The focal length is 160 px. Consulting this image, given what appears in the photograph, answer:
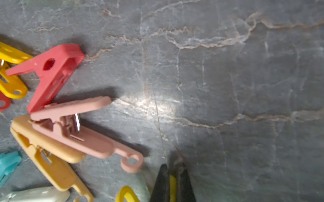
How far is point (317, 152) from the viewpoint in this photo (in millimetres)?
73

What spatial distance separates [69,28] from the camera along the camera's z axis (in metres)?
0.096

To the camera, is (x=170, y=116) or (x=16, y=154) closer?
(x=170, y=116)

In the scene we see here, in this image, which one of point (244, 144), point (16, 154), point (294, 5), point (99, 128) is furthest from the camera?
point (16, 154)

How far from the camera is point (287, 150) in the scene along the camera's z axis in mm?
77

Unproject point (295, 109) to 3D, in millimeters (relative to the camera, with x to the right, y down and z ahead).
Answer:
(60, 3, 71)

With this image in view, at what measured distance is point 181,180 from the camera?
0.280 ft

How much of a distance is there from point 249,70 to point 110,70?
0.074 m

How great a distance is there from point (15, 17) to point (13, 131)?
0.235ft

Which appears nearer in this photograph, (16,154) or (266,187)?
(266,187)

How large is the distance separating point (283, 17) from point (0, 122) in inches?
8.22

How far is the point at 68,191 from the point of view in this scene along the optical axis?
137mm

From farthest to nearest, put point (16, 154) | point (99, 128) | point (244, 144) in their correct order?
point (16, 154) > point (99, 128) > point (244, 144)

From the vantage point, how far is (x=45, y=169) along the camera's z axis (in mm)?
121

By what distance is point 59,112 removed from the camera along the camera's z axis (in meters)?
0.098

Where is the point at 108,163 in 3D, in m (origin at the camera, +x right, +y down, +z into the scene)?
(-0.036, 0.039, 0.118)

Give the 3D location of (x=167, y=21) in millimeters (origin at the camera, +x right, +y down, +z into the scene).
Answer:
(3, -37, 77)

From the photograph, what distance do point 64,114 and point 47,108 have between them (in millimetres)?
18

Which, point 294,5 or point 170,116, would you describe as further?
point 170,116

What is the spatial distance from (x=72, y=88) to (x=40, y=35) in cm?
3.8

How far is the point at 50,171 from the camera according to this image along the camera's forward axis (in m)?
0.122

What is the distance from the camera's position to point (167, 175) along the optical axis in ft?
0.295

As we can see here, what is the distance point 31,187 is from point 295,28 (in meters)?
0.217
